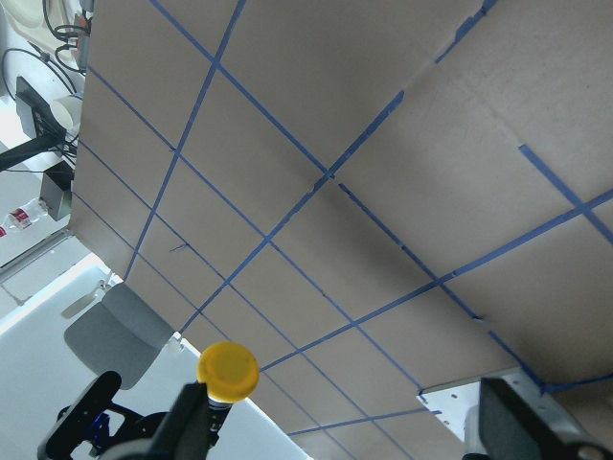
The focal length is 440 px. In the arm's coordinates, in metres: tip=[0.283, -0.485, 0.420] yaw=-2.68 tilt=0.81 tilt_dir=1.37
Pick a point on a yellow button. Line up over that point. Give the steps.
Yellow button: at (228, 369)
Spot straight below the gripper: (553, 53)
Gap right in the image ≈ -0.119 m
Gap up in the image ≈ -0.147 m
Image right, in the arm's axes = (cos(yaw), sin(yaw)) = (cos(-2.68), sin(-2.68)) = (-0.895, -0.445)
Image up, in the arm's axes = (-sin(yaw), cos(yaw)) = (0.445, -0.895)
Move = gap right × image right + gap up × image up = -0.119 × (-0.895, -0.445) + (-0.147) × (0.445, -0.895) = (0.041, 0.185) m
Goal = tip + move = (0.283, -0.485) + (0.041, 0.185) = (0.324, -0.300) m
Distance to move = √(0.041² + 0.185²) = 0.189 m
Lined up already (within 0.02 m)? 0.189 ≥ 0.02, so no
